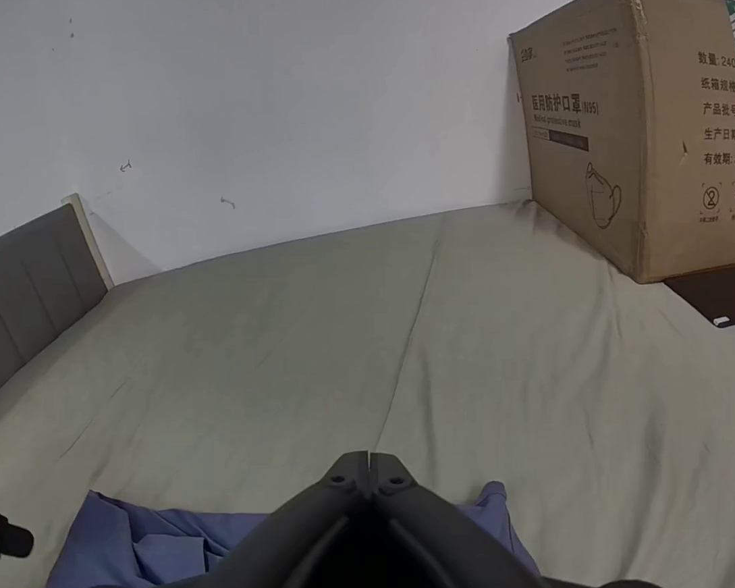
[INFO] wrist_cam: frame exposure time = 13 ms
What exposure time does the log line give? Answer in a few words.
13 ms

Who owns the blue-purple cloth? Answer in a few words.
Can't tell from the photo.

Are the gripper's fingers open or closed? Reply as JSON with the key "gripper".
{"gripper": "closed"}

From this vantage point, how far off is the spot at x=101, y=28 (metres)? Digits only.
0.859

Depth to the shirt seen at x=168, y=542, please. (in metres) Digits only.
0.284

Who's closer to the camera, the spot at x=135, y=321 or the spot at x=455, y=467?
spot at x=455, y=467

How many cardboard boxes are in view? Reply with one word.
One

